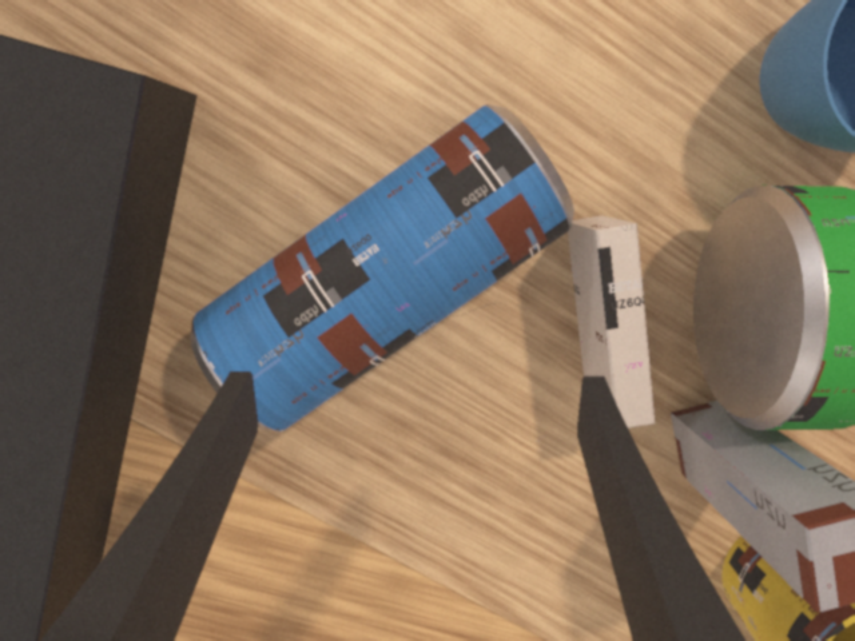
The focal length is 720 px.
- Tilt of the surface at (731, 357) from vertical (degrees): 0 degrees
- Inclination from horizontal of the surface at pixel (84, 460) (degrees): 90 degrees
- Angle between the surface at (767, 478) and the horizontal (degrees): 90 degrees
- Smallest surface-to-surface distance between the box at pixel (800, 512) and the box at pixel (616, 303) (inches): 1.0 inches
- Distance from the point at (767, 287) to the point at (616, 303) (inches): 1.9 inches
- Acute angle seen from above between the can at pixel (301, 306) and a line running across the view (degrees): 35 degrees
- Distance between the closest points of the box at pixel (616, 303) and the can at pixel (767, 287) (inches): 1.1 inches
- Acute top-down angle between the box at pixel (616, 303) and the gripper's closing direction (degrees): 81 degrees
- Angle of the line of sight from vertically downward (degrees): 13 degrees
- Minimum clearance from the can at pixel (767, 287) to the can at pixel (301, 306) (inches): 2.3 inches
